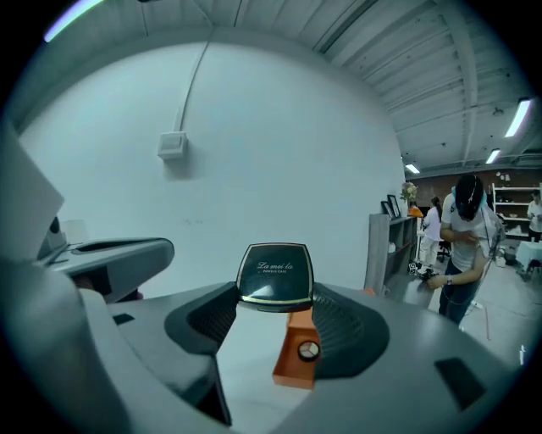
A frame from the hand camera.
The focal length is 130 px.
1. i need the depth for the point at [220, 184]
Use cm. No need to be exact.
41 centimeters
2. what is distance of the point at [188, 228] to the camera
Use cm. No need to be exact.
38 centimeters
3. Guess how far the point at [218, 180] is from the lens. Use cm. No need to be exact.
41 centimeters
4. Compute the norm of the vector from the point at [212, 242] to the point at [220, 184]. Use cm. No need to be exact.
20 centimeters
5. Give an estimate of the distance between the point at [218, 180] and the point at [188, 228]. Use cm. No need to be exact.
19 centimeters
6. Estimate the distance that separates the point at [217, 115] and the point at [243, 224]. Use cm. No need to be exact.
44 centimeters
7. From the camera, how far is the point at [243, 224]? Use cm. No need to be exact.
45 centimeters
